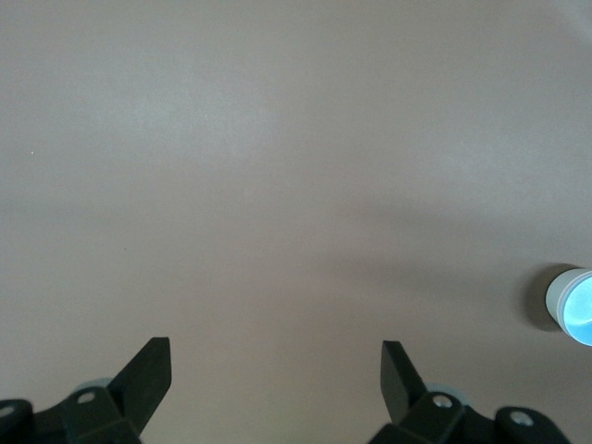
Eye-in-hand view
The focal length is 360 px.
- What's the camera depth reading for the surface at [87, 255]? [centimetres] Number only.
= 59.9
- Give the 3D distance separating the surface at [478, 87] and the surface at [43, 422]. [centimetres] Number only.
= 62.7
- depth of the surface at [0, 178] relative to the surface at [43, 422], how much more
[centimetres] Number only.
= 47.6
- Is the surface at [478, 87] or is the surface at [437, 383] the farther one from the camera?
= surface at [437, 383]
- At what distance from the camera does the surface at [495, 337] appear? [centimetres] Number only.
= 61.5
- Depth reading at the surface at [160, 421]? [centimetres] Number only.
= 65.2
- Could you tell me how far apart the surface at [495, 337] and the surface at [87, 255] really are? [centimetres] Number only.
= 71.0
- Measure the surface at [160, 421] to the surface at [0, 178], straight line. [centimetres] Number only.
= 49.8
